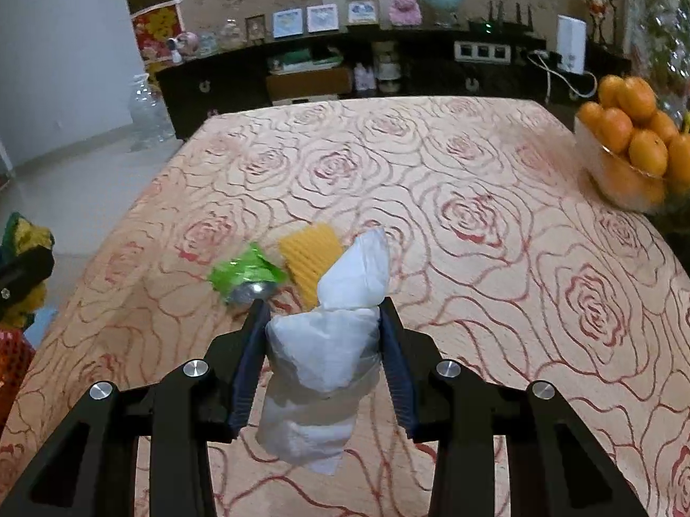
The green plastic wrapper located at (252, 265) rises 2 centimetres from the table.
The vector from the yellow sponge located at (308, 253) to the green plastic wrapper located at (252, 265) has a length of 4 centimetres.
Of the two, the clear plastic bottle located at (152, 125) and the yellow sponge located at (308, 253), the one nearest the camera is the yellow sponge.
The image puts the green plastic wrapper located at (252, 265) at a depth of 24 centimetres.
